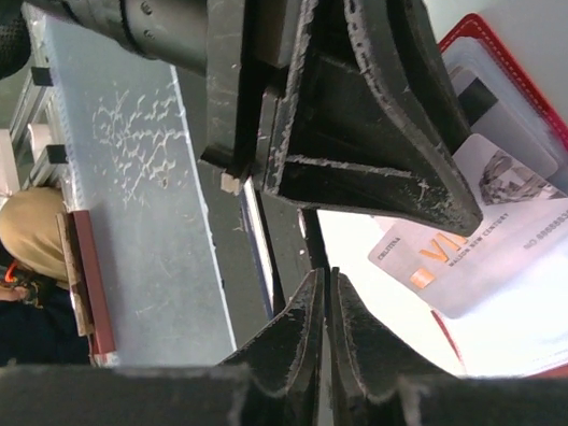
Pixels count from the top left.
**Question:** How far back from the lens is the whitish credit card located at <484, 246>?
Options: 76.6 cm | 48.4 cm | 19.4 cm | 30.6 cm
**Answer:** 19.4 cm

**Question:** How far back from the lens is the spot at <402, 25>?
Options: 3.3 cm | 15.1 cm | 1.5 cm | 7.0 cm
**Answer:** 15.1 cm

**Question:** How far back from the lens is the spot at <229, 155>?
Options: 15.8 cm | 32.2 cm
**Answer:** 15.8 cm

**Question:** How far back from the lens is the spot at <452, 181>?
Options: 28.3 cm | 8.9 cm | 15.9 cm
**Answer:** 15.9 cm

